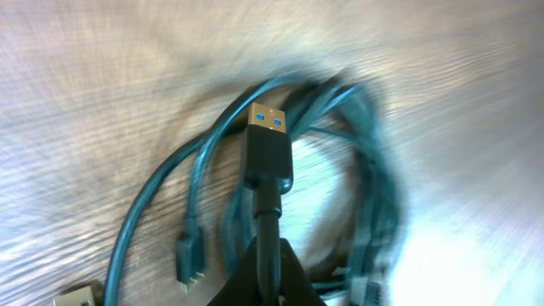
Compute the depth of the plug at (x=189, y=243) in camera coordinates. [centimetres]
The camera is 12.2 centimetres from the plug at (x=189, y=243).
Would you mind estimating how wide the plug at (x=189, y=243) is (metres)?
Probably around 0.013 metres.
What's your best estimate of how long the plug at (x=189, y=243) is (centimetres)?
I make the plug at (x=189, y=243) about 3.0 centimetres.
